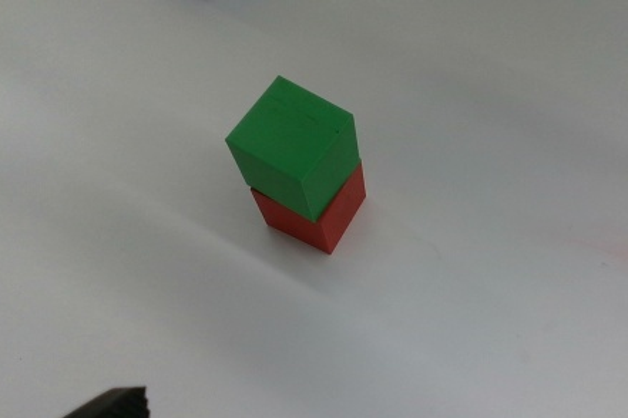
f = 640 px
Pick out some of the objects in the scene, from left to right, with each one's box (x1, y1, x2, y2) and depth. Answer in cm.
- green cube: [226, 77, 360, 222], 33.6 cm
- red cube: [252, 162, 366, 254], 39.9 cm

